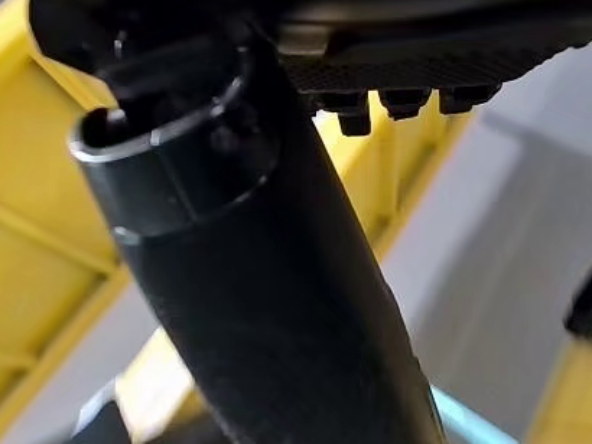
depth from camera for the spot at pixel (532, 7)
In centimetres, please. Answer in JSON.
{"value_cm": 5.3}
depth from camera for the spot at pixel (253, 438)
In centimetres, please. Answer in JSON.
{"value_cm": 7.6}
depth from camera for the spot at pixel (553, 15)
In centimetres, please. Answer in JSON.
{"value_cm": 5.3}
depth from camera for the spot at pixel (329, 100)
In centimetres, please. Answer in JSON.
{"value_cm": 8.9}
